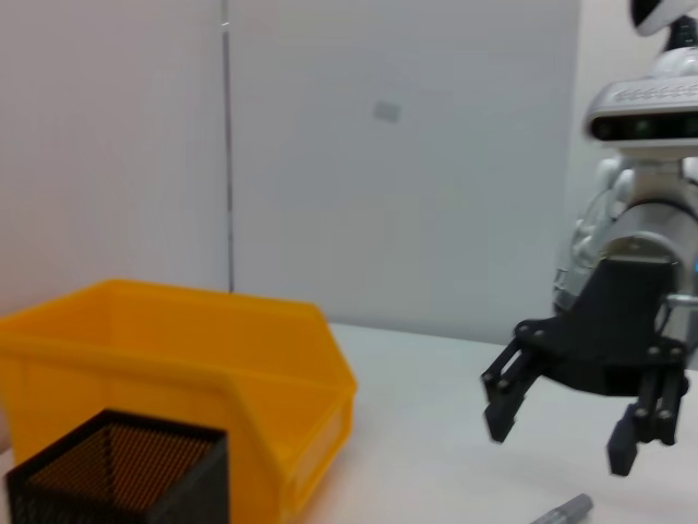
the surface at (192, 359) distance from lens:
53.2 centimetres
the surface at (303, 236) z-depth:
83.3 centimetres
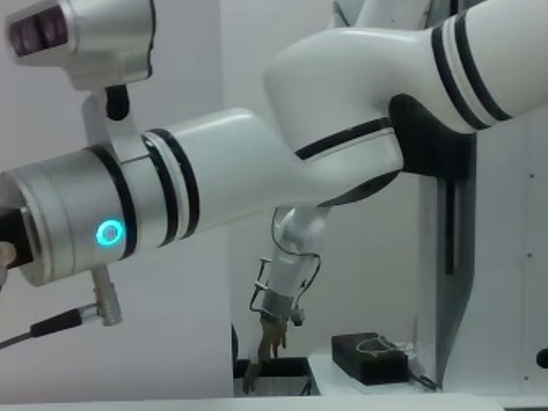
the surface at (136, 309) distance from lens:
77.8 centimetres
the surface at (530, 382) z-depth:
205.2 centimetres
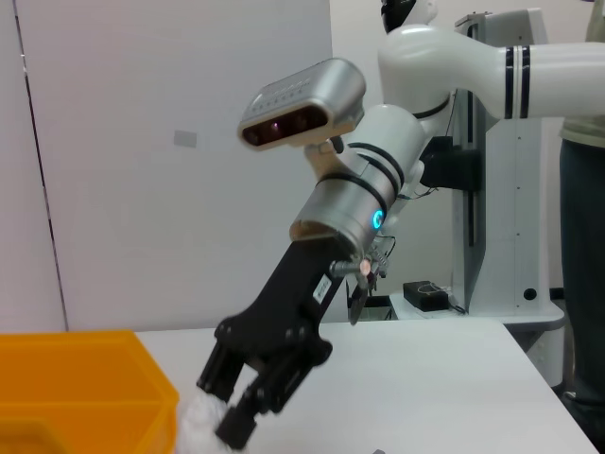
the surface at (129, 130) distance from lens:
77.1 centimetres
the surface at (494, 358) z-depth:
64.6 centimetres
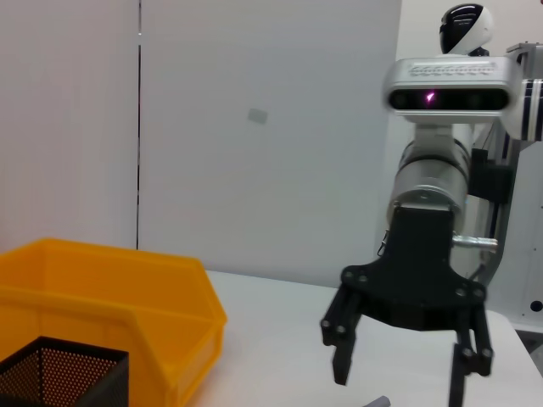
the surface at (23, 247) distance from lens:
53.8 centimetres
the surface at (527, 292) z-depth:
192.1 centimetres
